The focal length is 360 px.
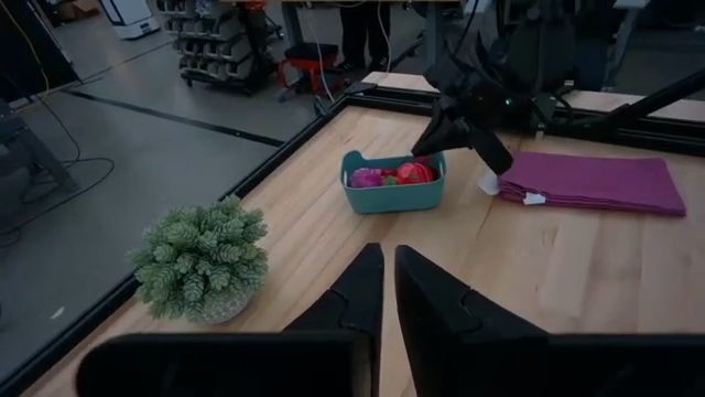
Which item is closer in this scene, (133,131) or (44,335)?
(44,335)

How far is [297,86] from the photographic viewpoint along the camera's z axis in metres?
2.913

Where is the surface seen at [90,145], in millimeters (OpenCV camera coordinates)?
(-2062, -443, 2757)

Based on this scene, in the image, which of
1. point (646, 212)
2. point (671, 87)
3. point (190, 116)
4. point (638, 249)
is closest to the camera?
point (638, 249)

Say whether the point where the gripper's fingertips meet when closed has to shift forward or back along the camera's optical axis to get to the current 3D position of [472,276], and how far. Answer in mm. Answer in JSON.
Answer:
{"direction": "forward", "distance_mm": 328}

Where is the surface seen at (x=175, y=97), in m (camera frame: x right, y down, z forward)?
(-1.638, -0.952, 3.240)

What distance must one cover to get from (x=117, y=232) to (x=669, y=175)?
2.268 meters

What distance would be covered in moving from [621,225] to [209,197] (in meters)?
1.964

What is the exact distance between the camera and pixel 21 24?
78.13 inches

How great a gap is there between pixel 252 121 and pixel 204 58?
3.076 ft

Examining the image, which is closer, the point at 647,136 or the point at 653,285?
the point at 653,285

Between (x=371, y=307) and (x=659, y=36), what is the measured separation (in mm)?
3239

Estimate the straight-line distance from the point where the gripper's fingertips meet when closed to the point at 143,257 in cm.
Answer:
35.6

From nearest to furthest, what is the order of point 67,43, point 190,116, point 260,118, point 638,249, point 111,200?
1. point 638,249
2. point 111,200
3. point 260,118
4. point 190,116
5. point 67,43

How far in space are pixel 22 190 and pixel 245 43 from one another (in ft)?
6.284

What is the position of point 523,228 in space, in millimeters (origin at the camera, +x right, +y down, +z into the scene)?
(229, 37, 482)

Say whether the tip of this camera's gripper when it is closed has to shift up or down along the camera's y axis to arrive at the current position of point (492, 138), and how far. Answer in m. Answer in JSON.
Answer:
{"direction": "up", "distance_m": 0.096}

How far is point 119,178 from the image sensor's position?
2.342 m

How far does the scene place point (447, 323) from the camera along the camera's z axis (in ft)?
0.203

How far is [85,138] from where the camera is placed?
9.367 feet

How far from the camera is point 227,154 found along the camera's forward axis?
2.371 meters

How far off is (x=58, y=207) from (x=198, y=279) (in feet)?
8.096

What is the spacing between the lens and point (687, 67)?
2.088 meters

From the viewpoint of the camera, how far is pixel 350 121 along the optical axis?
77.1 cm

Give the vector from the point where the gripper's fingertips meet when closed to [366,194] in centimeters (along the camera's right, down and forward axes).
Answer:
(0.6, -2.9, 40.3)

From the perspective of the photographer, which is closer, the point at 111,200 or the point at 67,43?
the point at 111,200

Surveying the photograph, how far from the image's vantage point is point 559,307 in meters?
0.393
